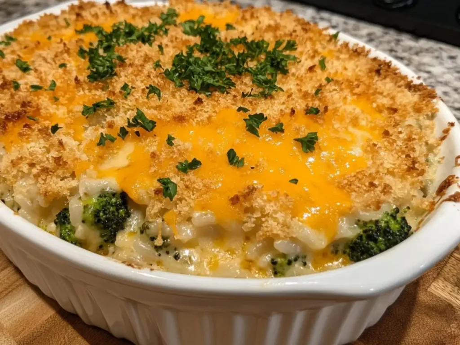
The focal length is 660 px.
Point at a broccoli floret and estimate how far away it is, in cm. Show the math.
Location: (378, 235)
Edges: (346, 254), (408, 209)
Size in the image = √((408 − 346)² + (254 − 209)²) = 77 px
True size ≈ 3.0 cm
Depth = focal length × true size / size in the image = 660 × 3.0 / 77 = 25.7 cm
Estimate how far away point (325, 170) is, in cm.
26.7
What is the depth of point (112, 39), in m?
0.356
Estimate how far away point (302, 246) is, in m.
0.256
